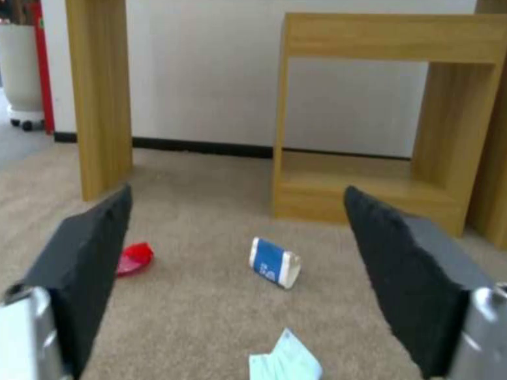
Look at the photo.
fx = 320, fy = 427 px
<question>What's the physical length of the blue-white cup at pixel (275,263)? Answer in centimetres.</question>
<answer>roughly 12.6cm</answer>
<question>Depth reading at the red crushed cup at pixel (134,258)? Answer in centimetres.</question>
<answer>roughly 78.4cm</answer>
<question>What distance is there between the blue mask and the red crushed cup at pixel (134,258)? Answer in centimetres.</question>
<answer>roughly 42.6cm</answer>
